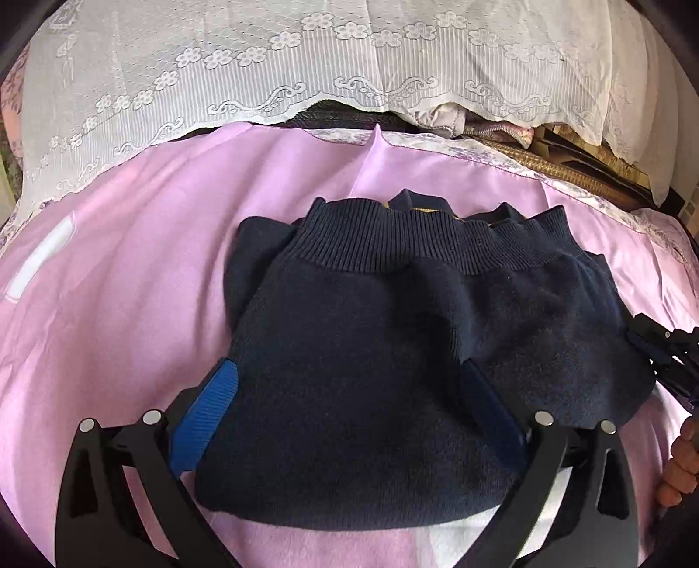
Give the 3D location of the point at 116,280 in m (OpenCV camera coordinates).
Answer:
(-0.176, -0.004, 0.149)

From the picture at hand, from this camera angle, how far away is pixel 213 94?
0.339 m

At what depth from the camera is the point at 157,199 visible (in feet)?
0.698

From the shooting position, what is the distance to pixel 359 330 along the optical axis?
13.3cm

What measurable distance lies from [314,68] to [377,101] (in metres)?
0.124

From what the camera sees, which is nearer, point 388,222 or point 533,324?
point 533,324

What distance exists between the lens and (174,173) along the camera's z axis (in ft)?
0.813

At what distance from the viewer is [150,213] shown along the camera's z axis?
20.0 centimetres

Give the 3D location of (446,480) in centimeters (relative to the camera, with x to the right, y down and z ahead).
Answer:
(3.9, 7.5, 7.9)

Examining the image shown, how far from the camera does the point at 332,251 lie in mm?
171

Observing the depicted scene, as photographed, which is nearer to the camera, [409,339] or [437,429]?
[437,429]

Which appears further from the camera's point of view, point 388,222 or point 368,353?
point 388,222

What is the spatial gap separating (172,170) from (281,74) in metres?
0.252

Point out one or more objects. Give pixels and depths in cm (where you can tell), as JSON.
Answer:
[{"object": "pink sheet", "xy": [131, 306], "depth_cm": 14.0}, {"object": "white lace cover", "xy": [306, 66]}, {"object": "small navy knit sweater", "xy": [393, 341], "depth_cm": 12.8}]

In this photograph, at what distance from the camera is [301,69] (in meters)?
0.337

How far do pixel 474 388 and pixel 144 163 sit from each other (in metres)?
0.483

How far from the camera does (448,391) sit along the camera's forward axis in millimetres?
106

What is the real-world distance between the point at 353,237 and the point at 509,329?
0.115 m
